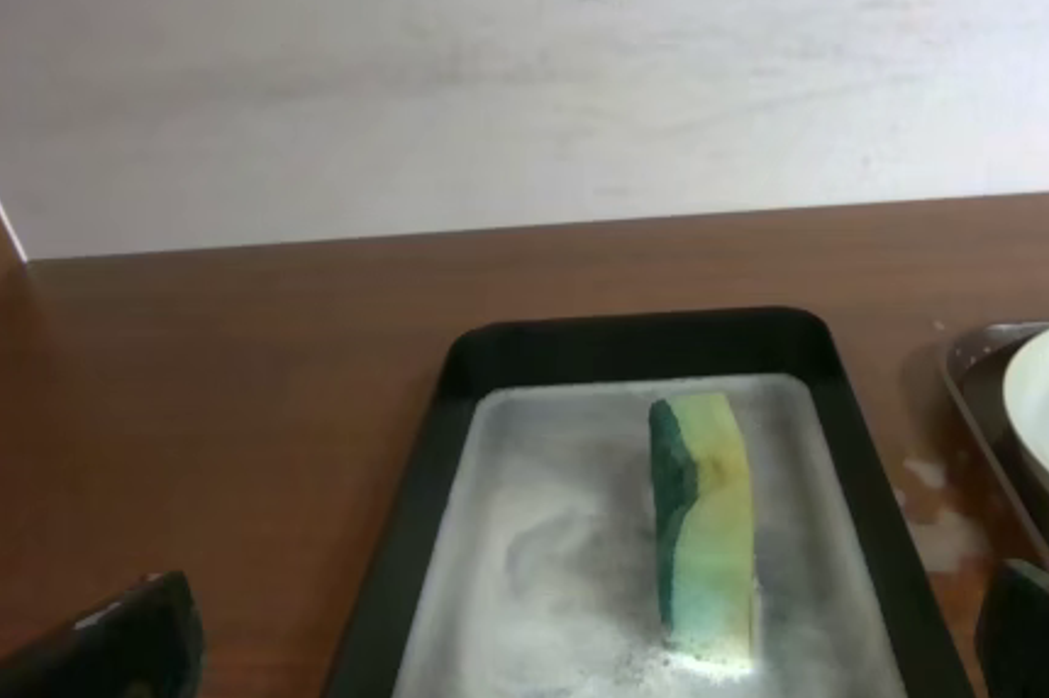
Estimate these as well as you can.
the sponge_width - 0.032 m
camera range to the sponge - 0.273 m
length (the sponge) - 0.100 m
